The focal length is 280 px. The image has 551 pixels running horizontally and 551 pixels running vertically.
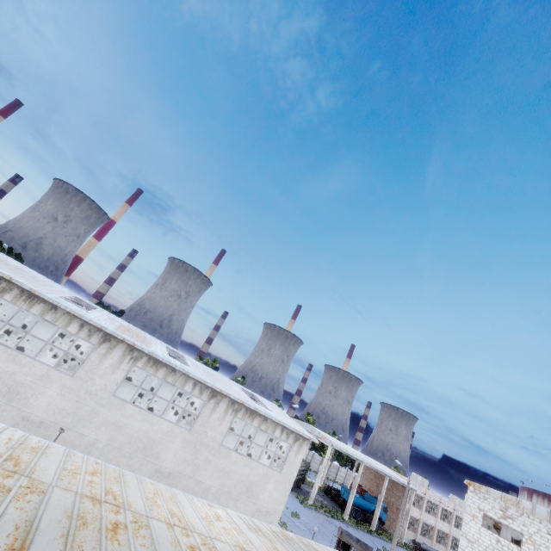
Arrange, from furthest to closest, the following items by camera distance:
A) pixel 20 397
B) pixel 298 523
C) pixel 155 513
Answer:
pixel 298 523, pixel 20 397, pixel 155 513

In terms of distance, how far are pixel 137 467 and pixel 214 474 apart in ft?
16.7

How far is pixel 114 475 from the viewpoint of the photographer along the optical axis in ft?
26.3

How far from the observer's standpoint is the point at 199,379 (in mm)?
18938

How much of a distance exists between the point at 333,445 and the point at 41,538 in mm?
43095

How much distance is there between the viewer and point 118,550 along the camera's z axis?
4.83m

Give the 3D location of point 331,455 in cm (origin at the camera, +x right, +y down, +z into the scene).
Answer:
(1133, 3606, 5534)

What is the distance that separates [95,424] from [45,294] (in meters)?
8.24

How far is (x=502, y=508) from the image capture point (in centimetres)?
2400

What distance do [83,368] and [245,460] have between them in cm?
1259

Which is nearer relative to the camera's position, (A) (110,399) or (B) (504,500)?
(A) (110,399)

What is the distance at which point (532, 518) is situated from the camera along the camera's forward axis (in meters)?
22.3

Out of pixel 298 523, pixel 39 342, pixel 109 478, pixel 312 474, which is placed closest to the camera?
pixel 109 478

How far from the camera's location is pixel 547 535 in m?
21.3

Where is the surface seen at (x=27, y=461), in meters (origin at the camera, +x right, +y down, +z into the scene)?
(-5.75, 4.30, 6.38)

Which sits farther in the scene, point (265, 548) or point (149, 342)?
point (149, 342)

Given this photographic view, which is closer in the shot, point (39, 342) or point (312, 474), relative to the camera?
point (39, 342)

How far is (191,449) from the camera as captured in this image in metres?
18.4

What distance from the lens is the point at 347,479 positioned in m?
71.4

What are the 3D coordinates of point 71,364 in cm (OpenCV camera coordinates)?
(-2163, 943, 2914)

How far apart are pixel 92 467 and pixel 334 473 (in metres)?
79.1

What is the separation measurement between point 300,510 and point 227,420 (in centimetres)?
2323

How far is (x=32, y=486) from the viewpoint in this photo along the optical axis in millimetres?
5457
